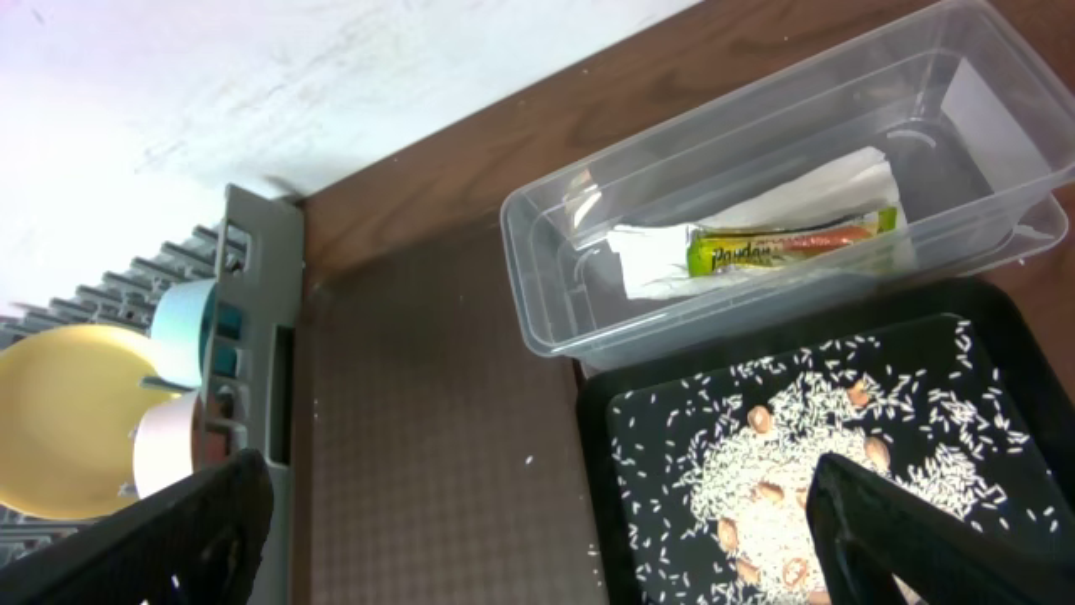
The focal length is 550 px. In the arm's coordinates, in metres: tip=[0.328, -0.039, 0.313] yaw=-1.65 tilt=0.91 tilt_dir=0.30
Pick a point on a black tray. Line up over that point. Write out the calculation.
Black tray: pixel (964, 299)
Spot straight below the gripper: (742, 519)
Error right in the image ≈ 0.149 m
Error up in the image ≈ 0.126 m
Image right, in the arm's axes = (cos(yaw), sin(yaw)) = (cos(-1.65), sin(-1.65)) = (-0.079, -0.997)
Image up, in the arm's axes = (-sin(yaw), cos(yaw)) = (0.997, -0.079)
Move = error right · image right + error up · image up = 0.149 · (-0.079, -0.997) + 0.126 · (0.997, -0.079) = (0.114, -0.159) m
New position = tip + move = (0.328, -0.039) + (0.114, -0.159) = (0.442, -0.198) m
Length of the move = √(0.114² + (-0.159)²) = 0.196 m
Lined up to begin with (within 0.02 m)? 0.196 ≥ 0.02, so no
